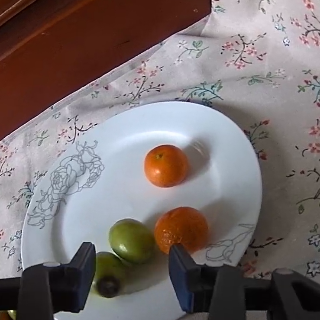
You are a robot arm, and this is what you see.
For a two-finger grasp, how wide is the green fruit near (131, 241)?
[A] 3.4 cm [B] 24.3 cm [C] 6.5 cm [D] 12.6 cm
A
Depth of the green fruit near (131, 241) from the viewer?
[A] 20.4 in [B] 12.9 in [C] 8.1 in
C
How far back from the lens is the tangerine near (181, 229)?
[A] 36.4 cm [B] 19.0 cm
B
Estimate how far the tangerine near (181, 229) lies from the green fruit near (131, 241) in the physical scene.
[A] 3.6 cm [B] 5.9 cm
A
